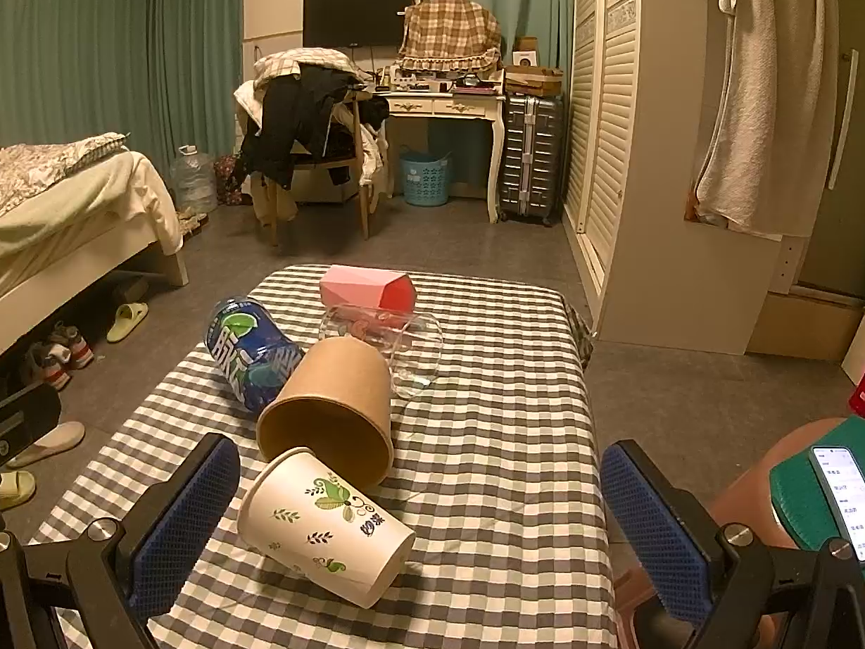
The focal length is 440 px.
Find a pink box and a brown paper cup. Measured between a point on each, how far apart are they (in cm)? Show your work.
Pink box: pixel (365, 287), depth ≈ 42.7 cm
Brown paper cup: pixel (322, 417), depth ≈ 29.8 cm
Offset across the image ≈ 10.1 cm
Depth offset = 42.7 - 29.8 = 12.9 cm
Total distance = √(offset across the image² + depth offset²) = √(10.1² + 12.9²) = 16.4 cm
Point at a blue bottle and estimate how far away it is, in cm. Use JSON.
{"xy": [248, 347], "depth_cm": 31.3}
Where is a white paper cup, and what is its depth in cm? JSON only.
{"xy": [299, 512], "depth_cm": 19.6}
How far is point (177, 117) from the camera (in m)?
2.851
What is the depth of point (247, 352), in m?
0.309
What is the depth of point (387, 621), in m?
0.193
